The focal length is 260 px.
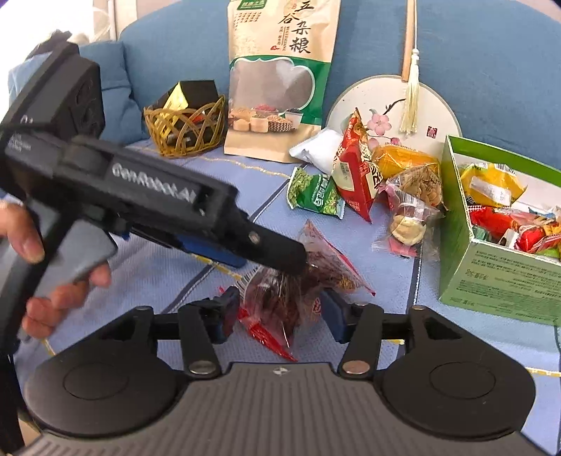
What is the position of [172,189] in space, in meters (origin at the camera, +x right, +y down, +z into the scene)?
(-0.039, -0.014, 0.085)

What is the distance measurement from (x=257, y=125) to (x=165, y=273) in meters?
0.234

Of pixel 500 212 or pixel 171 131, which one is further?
pixel 171 131

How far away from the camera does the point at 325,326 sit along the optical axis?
0.171 meters

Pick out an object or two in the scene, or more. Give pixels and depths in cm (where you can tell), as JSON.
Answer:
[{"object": "green box", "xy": [497, 276], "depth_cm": 13.7}, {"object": "clear date packet", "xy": [298, 287]}, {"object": "blue sofa seat", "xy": [147, 276], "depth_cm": 20.7}]

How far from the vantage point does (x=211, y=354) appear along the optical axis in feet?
0.203

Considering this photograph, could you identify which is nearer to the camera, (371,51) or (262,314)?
(262,314)

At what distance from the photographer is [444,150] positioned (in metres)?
0.275

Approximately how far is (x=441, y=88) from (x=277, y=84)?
0.227m

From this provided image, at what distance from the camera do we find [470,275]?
15.0 cm

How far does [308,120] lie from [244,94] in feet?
0.324

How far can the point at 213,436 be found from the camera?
0.115 ft

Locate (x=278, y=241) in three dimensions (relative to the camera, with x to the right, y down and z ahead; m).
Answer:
(-0.002, 0.005, 0.125)

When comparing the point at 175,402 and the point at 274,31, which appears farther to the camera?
the point at 274,31

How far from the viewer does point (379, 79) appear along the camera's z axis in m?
0.293

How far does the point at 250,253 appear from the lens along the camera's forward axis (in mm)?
120

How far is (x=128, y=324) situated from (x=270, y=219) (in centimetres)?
19.9

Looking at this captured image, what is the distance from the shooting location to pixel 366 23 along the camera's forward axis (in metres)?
0.275
